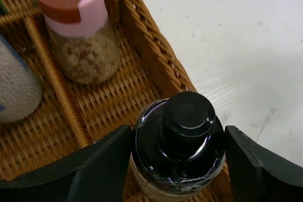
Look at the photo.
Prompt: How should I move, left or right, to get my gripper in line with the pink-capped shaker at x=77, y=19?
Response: Left.

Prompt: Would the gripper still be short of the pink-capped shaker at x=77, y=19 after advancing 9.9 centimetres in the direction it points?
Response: No.

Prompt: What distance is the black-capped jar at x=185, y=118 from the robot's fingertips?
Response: 0.042 metres.

